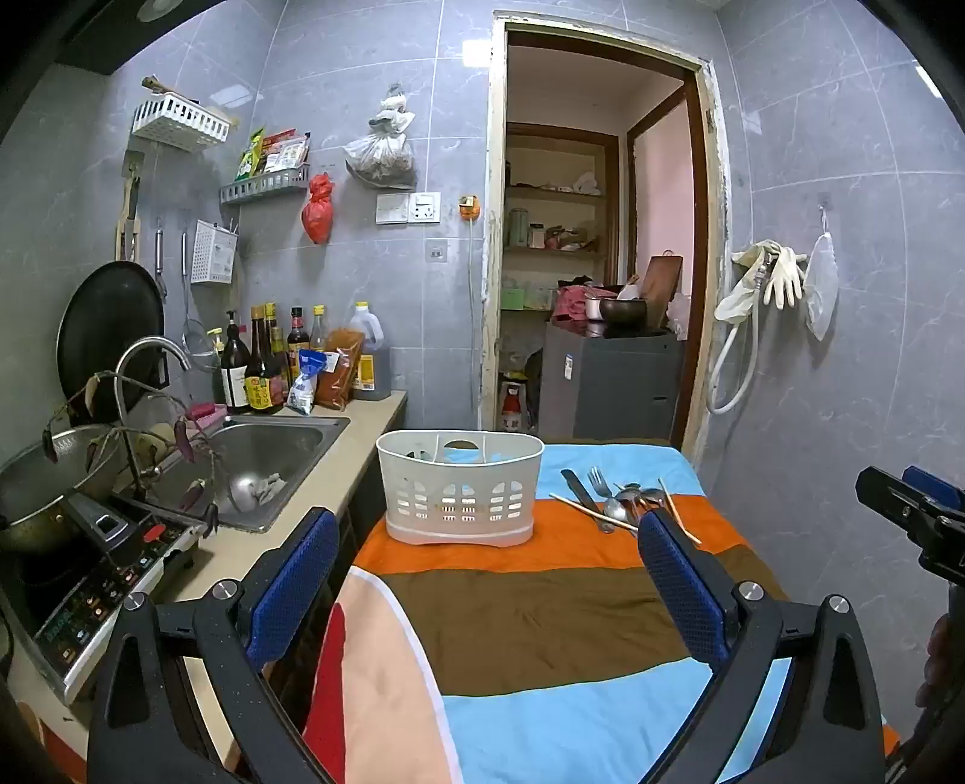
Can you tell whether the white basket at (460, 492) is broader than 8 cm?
Yes
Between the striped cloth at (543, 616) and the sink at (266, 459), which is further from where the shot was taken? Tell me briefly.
Farther: the sink
